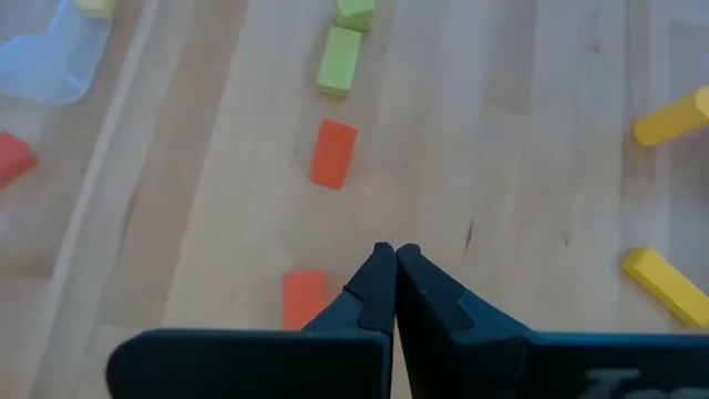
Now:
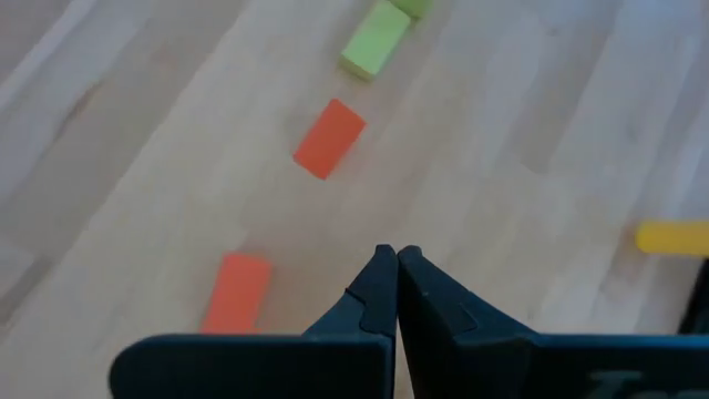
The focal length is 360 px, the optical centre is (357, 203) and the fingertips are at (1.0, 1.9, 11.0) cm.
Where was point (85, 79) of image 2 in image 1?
[130, 180]
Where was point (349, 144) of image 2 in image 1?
[350, 153]
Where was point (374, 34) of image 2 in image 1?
[336, 57]
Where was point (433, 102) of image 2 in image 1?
[406, 92]
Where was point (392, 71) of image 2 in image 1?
[362, 81]
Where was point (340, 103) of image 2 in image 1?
[330, 121]
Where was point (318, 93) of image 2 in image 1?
[309, 121]
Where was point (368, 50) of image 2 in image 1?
[336, 72]
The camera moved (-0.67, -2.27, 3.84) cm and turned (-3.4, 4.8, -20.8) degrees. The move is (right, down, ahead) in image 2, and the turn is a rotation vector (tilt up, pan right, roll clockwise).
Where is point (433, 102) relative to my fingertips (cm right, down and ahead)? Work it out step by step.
Match in image 1: (406, 92)
Lens distortion: small
Corrected for the turn = (406, 92) rotated by (3.4, -4.8, 20.8) degrees = (417, 90)
Parallax in x = 417 - 433 = -16 px
Pixels from centre = 417 - 357 = 60 px
Depth = (focal length × move right - pixels from centre × move ahead) / parallax = (360 × (-0.67) - 60 × 3.84) / (-16) = (-241.2 - 230.4) / (-16) = -471.6 / (-16) = 29.5 cm
Right of the camera = (x - centre x) × depth / focal length = (433 - 357) × 29.5 / 360 = 6.2 cm
Down from the camera = (y - centre y) × depth / focal length = (102 - 203) × 29.5 / 360 = -8.3 cm
Offset = (right, down, depth) - fingertips = (6.2, -8.3, 29.5) - (1.0, 1.9, 11.0) = (5.2, -10.2, 18.5) cm
Between the fingers? no
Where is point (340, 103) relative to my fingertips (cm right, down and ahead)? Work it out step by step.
Match in image 1: (330, 121)
Lens distortion: small
Corrected for the turn = (330, 121) rotated by (3.4, -4.8, 20.8) degrees = (335, 88)
Parallax in y = 88 - 103 = -15 px
Pixels from centre = 88 - 203 = -115 px
Depth = (focal length × move down - pixels from centre × move ahead) / parallax = (360 × (-2.27) - (-115) × 3.84) / (-15) = (-817.2 - (-441.6)) / (-15) = -375.6 / (-15) = 25.0 cm
Right of the camera = (x - centre x) × depth / focal length = (340 - 357) × 25.0 / 360 = -1.2 cm
Down from the camera = (y - centre y) × depth / focal length = (103 - 203) × 25.0 / 360 = -6.9 cm
Offset = (right, down, depth) - fingertips = (-1.2, -6.9, 25.0) - (1.0, 1.9, 11.0) = (-2.2, -8.8, 14.0) cm
Between the fingers? no
